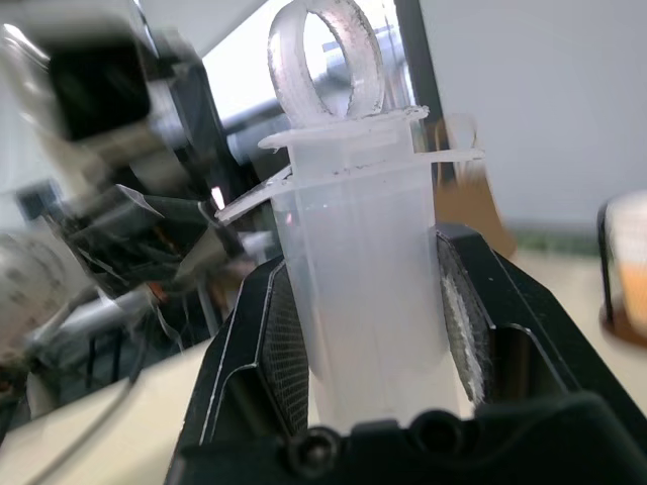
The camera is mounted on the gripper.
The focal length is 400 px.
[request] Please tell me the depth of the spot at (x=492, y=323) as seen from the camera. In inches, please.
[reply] 2.4 inches.
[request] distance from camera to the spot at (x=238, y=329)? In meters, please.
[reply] Approximately 0.071 meters.
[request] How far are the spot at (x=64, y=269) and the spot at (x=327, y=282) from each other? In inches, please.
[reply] Somewhere around 7.2 inches.
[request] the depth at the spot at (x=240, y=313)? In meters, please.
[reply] About 0.075 meters from the camera.
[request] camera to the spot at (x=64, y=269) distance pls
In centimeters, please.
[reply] The spot at (x=64, y=269) sits about 20.8 centimeters away.
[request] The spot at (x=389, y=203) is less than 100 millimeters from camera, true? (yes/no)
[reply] Yes.
